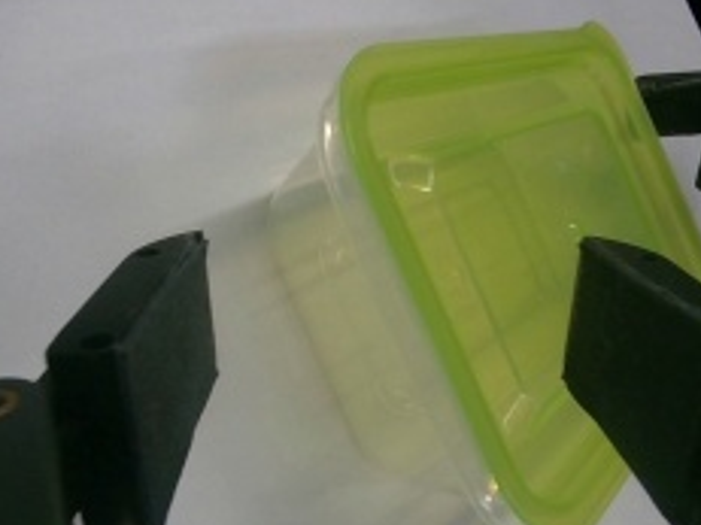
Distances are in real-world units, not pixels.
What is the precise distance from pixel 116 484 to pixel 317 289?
3.99 inches

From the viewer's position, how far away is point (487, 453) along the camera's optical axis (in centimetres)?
12.3

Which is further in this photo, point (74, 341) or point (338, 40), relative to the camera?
point (338, 40)

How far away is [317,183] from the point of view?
0.599 feet

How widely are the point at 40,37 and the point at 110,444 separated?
10.6 centimetres

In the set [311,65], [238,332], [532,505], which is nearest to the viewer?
[532,505]

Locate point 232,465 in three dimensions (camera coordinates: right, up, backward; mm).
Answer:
(-25, -44, -139)

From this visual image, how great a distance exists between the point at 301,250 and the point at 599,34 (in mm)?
120

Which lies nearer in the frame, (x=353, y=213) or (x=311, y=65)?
(x=353, y=213)

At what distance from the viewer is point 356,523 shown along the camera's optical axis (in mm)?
156

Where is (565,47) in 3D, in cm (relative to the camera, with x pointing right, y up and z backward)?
(6.3, 6.3, -19.6)

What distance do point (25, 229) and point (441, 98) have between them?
9.6cm

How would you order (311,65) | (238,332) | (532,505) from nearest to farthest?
(532,505) < (238,332) < (311,65)

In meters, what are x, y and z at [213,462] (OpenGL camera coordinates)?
(-0.029, -0.042, -0.137)

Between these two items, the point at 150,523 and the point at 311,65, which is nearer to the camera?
the point at 150,523

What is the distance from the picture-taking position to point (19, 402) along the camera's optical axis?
70 millimetres

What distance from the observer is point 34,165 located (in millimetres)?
133

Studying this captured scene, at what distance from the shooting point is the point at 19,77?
0.14 meters

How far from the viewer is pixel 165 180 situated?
15.2 centimetres

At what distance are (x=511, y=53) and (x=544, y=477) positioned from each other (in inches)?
4.16

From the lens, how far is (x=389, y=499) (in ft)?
0.54

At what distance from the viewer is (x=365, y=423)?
0.17 m
